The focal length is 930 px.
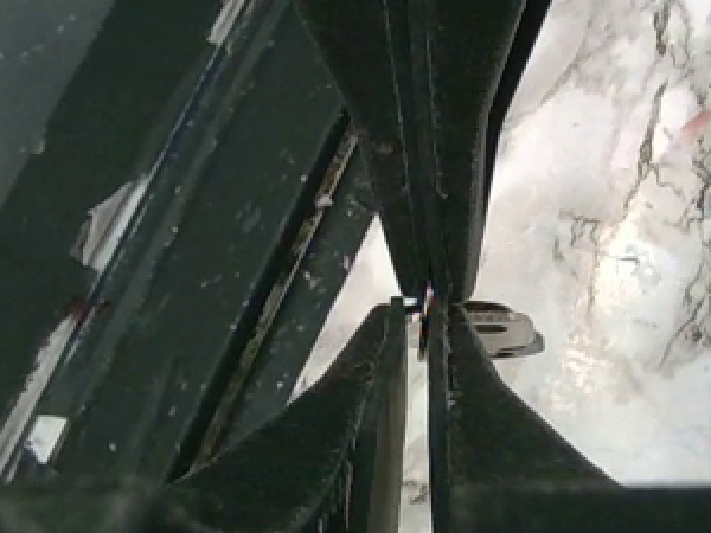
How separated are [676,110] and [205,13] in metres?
0.191

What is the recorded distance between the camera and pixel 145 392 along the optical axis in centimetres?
32.9

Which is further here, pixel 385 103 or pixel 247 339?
pixel 247 339

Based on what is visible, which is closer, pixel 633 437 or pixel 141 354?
pixel 633 437

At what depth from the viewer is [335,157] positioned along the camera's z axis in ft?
1.095

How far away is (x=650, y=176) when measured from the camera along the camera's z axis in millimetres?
277

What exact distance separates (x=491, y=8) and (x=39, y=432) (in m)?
0.280

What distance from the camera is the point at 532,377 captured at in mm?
273

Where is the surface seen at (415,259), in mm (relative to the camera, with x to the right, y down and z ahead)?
(9, -1, 143)

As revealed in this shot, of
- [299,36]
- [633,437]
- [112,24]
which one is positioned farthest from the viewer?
[112,24]

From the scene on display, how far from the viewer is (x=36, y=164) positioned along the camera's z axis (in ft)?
1.249

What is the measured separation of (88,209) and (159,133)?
0.039m

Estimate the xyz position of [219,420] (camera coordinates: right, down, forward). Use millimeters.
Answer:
(-45, 51, 322)

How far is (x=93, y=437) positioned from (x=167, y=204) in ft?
0.279

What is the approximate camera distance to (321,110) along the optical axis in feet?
1.108

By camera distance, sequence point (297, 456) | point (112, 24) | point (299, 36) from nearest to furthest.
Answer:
1. point (297, 456)
2. point (299, 36)
3. point (112, 24)

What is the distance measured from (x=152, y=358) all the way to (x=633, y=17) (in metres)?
0.200

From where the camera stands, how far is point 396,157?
0.126 meters

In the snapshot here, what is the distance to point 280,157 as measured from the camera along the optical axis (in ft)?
1.109

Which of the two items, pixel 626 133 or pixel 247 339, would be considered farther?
pixel 247 339

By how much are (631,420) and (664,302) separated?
0.035m

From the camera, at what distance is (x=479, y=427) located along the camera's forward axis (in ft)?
0.314

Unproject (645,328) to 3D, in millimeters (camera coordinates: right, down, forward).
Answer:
(84, 18, 263)
